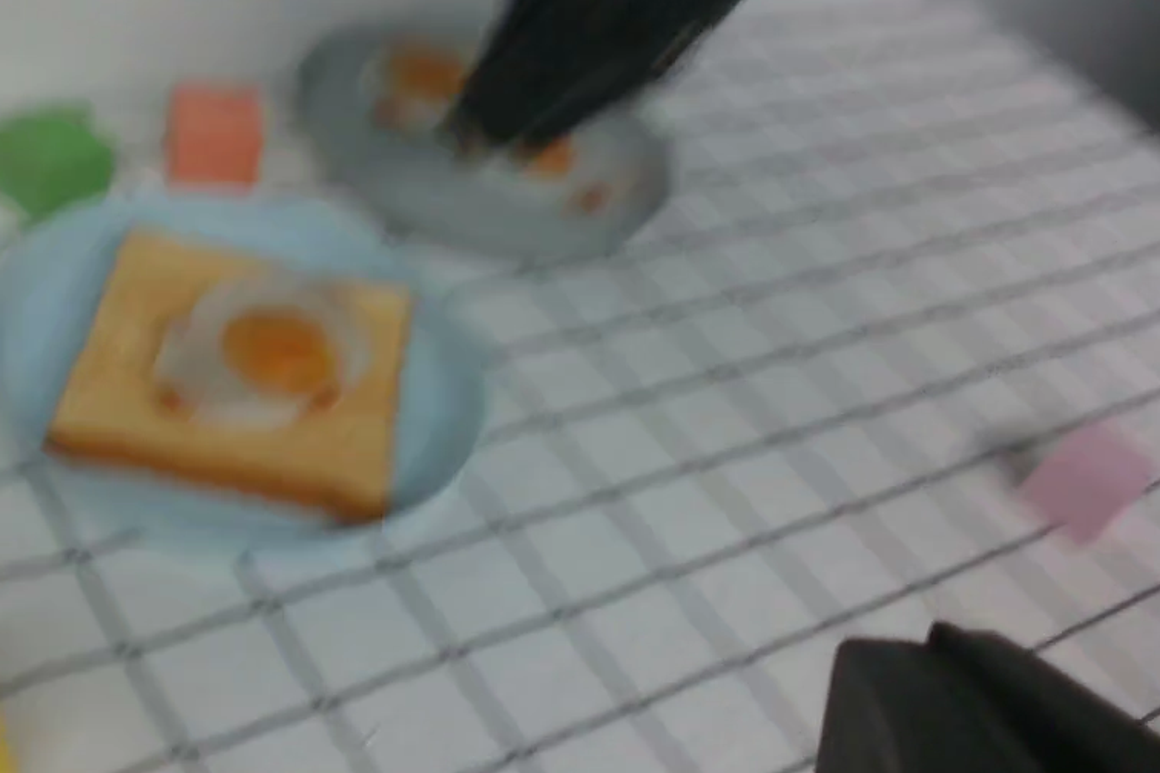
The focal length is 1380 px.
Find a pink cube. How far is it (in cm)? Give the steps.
Location: (1093, 473)
Edge pixels: (1053, 522), (1125, 440)
Size in the image = √((1125 - 1053)² + (522 - 440)²) = 109 px
Actual size ≈ 4.3 cm
Distance = focal length · actual size / size in the image = 1380 · 4.3 / 109 = 54.4 cm
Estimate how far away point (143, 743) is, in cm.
40.1
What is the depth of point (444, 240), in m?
0.630
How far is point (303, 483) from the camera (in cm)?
46.3
